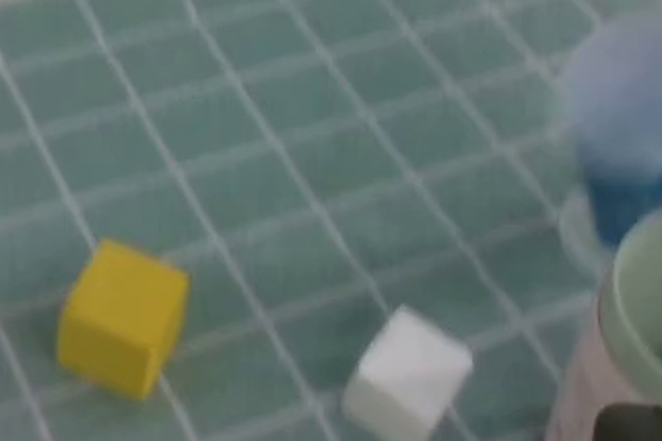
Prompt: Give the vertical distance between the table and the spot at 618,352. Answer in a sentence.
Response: Its height is 92 millimeters.

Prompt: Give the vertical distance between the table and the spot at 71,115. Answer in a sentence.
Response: It's 0 millimeters up.

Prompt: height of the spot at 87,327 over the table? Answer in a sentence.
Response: Its height is 32 millimeters.

